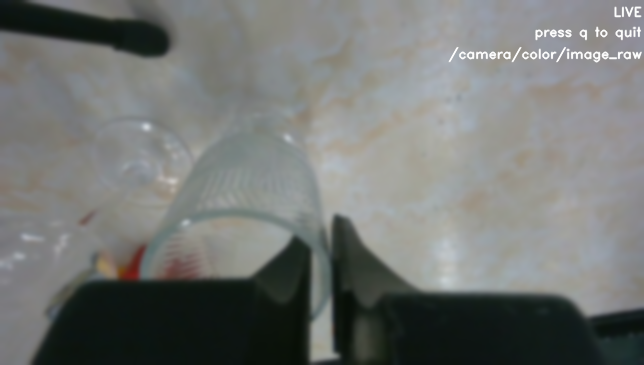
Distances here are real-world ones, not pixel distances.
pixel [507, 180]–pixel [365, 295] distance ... 23.0 centimetres
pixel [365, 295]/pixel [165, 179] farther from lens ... pixel [165, 179]
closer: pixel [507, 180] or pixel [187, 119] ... pixel [187, 119]
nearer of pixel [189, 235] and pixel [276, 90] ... pixel [189, 235]
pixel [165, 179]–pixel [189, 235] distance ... 12.2 centimetres
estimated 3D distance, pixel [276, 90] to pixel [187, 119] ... 6.2 centimetres
